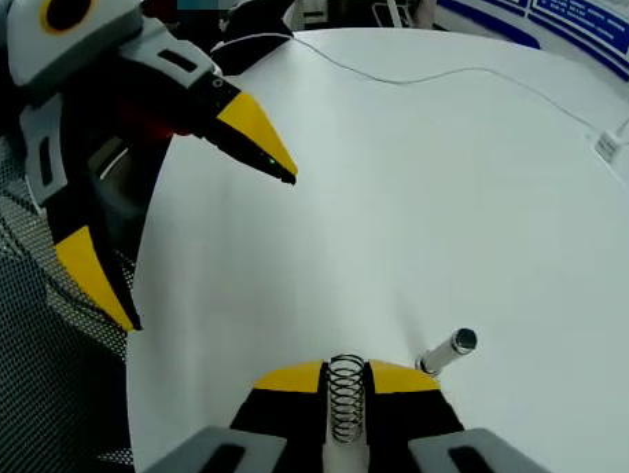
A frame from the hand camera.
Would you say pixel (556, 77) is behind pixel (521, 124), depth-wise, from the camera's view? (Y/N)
Y

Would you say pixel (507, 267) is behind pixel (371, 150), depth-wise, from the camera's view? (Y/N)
N

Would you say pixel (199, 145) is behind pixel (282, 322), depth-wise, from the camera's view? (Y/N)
Y

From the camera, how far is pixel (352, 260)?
19.9 centimetres

